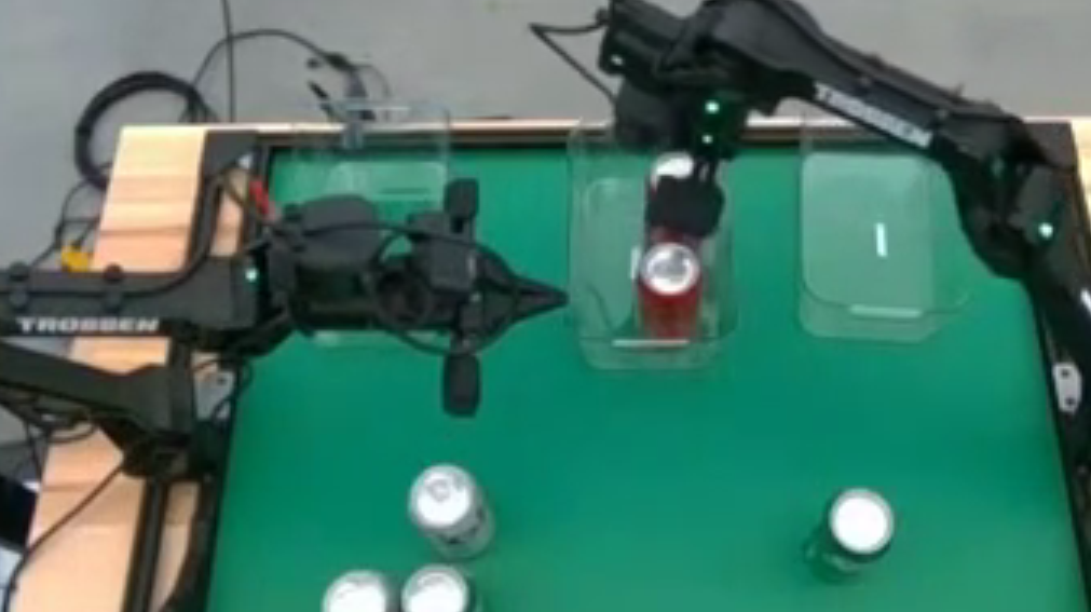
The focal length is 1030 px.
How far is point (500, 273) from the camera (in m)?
0.826
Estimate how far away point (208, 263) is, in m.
0.773
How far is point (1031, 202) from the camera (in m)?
0.769
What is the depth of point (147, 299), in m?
0.744
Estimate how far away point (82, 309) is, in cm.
71.8
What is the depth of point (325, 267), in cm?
71.9
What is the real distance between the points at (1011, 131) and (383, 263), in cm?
48.3
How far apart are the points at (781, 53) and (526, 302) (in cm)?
27.9
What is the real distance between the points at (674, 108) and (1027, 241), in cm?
30.9
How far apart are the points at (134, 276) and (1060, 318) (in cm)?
72.3
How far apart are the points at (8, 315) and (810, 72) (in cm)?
57.8
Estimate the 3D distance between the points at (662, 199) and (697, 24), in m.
0.162
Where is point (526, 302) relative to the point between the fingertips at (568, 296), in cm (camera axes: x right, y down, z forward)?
-3.3, 0.5, -2.1
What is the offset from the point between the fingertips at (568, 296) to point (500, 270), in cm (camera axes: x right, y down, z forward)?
-5.3, -2.1, -2.5
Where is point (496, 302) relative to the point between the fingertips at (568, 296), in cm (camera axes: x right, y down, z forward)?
-5.4, 0.5, -3.8
